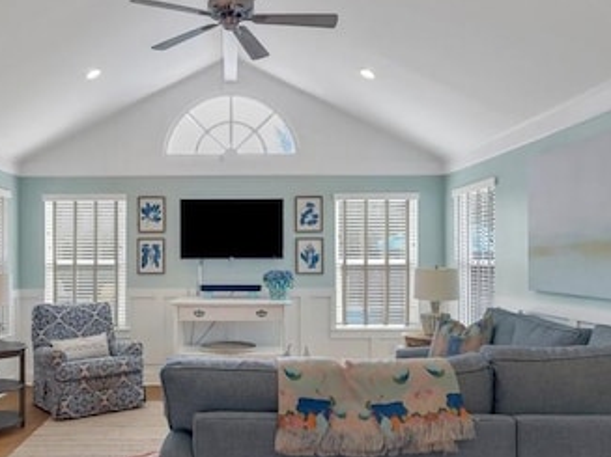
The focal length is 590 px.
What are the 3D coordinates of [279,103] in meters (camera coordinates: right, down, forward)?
(-0.31, -1.34, 6.40)

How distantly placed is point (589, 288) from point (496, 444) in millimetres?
2025

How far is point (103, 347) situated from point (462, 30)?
12.3 ft

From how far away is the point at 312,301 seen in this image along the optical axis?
21.0ft

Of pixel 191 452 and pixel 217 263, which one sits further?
pixel 217 263

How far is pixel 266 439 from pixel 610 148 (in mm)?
2759

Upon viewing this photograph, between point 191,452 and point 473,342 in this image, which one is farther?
point 473,342

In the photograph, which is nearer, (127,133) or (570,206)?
(570,206)

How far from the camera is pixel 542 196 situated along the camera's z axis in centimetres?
448

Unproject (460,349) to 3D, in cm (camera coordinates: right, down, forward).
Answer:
(97, 78, 393)

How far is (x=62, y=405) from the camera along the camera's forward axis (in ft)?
14.9

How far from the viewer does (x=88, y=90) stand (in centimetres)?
512

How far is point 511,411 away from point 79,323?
154 inches

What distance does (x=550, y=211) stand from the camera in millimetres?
4370

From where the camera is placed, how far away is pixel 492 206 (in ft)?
18.2

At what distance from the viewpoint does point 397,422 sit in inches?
85.5

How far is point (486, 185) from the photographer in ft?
18.3

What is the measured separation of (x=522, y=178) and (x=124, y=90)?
3.61 meters

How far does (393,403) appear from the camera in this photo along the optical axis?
7.21 feet

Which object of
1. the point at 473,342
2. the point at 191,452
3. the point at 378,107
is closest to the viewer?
the point at 191,452

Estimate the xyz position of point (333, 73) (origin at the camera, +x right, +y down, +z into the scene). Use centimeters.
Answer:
(22, -139, 541)

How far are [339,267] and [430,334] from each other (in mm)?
1465

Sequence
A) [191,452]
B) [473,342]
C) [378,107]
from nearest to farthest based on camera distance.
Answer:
[191,452] → [473,342] → [378,107]
